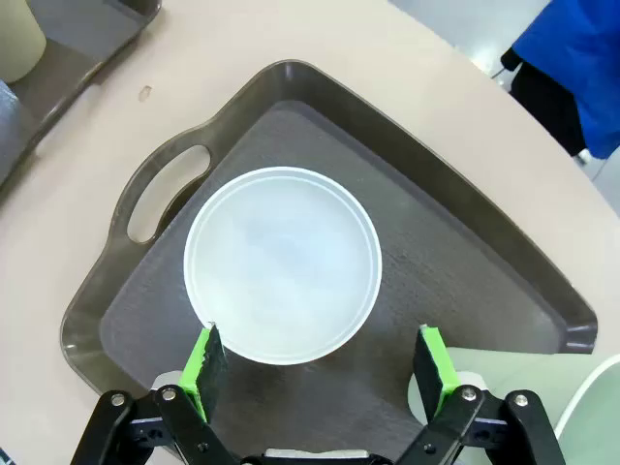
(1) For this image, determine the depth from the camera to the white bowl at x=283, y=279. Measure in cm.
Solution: 23.0 cm
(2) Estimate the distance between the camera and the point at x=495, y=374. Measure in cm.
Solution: 15.6 cm
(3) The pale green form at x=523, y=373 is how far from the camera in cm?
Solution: 13.9 cm
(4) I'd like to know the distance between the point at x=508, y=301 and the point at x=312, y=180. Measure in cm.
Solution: 20.0 cm
